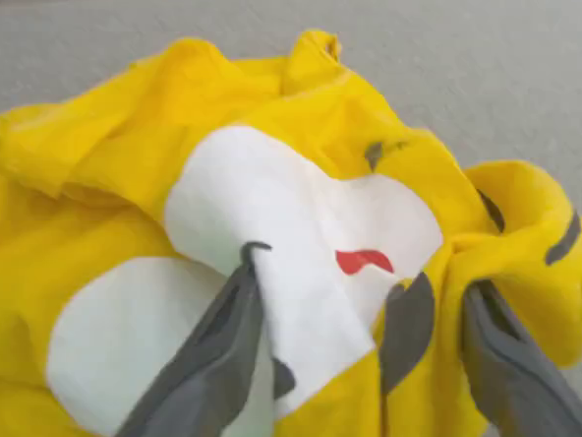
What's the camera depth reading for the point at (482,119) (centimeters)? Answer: approx. 30.0 cm
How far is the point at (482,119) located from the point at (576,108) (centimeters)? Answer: approx. 9.6 cm
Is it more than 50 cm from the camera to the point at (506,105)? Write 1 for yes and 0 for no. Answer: 0
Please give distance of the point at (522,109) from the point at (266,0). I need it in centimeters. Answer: approx. 19.2 cm
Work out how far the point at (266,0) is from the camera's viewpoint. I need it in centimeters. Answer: approx. 34.1 cm
